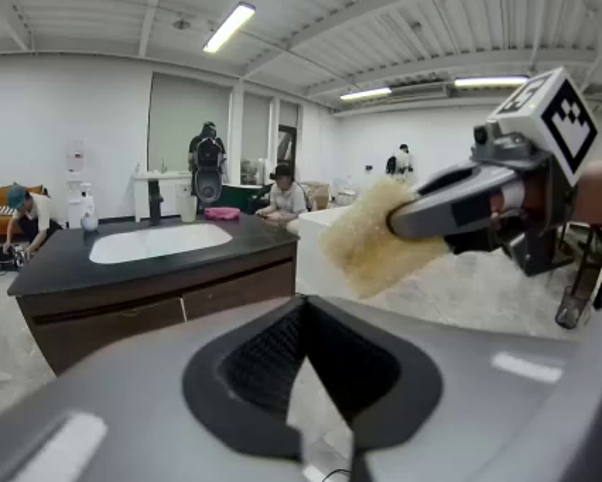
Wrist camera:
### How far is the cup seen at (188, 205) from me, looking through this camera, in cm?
78.7

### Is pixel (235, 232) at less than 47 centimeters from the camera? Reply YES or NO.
NO.

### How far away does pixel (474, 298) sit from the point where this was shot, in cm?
155.5

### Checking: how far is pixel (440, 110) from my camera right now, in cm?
339.7

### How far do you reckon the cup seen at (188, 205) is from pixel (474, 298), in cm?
217.1

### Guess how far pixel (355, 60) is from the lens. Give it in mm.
2723

